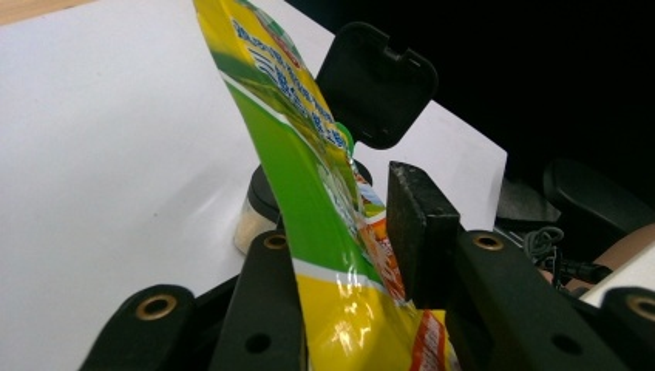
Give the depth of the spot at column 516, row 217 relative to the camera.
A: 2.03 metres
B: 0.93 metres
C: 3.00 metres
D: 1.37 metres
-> D
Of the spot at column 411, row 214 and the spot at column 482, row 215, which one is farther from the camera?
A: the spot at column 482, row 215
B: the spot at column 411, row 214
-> A
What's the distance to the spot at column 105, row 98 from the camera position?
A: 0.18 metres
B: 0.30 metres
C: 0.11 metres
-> B
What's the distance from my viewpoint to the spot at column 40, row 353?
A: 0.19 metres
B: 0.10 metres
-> A
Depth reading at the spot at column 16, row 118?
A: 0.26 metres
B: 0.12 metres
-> A
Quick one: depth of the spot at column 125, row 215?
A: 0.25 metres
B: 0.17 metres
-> A
